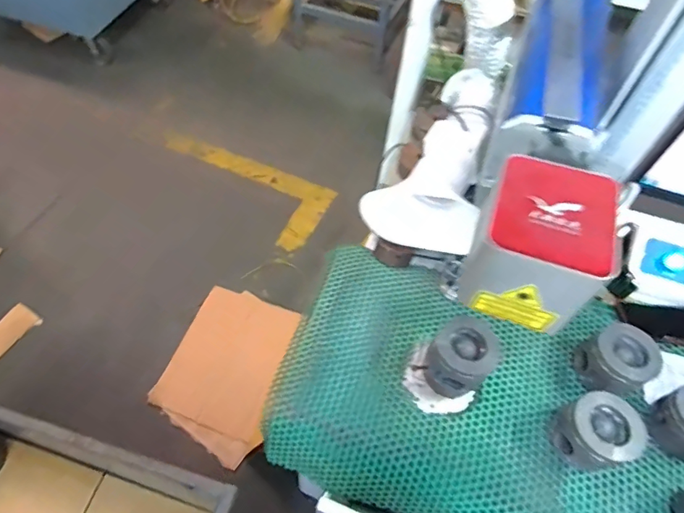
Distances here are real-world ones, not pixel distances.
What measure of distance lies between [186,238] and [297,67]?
1.124 meters

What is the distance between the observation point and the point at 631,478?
0.697 metres

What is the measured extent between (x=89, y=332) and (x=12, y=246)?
1.624 ft

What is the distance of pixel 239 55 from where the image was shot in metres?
2.438

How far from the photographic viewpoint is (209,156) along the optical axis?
210.9 cm

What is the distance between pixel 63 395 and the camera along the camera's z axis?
156.4cm

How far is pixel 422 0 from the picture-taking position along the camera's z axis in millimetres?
765

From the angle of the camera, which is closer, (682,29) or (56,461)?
(682,29)

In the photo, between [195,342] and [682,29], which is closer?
[682,29]

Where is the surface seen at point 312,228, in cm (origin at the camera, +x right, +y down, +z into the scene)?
(-12.6, -11.4, 194.6)

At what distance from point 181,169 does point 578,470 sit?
191.6 cm

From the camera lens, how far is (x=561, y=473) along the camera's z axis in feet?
2.246

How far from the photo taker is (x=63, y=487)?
0.890 metres

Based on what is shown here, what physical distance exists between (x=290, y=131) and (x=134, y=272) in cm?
118.8

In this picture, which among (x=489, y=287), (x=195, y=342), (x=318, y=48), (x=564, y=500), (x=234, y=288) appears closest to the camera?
(x=489, y=287)

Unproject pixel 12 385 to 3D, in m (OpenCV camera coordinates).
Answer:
(-1.150, 0.451, 1.528)

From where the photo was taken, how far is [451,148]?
0.697 meters

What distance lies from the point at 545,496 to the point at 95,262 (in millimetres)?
1825

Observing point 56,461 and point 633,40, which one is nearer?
point 633,40

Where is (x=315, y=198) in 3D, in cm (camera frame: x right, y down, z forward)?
(-11.8, -24.7, 198.3)

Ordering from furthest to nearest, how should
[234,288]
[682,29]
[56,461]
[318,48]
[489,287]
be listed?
[318,48] > [234,288] > [56,461] > [682,29] > [489,287]

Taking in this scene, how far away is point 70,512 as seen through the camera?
873 millimetres

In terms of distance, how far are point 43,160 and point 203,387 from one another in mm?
1330
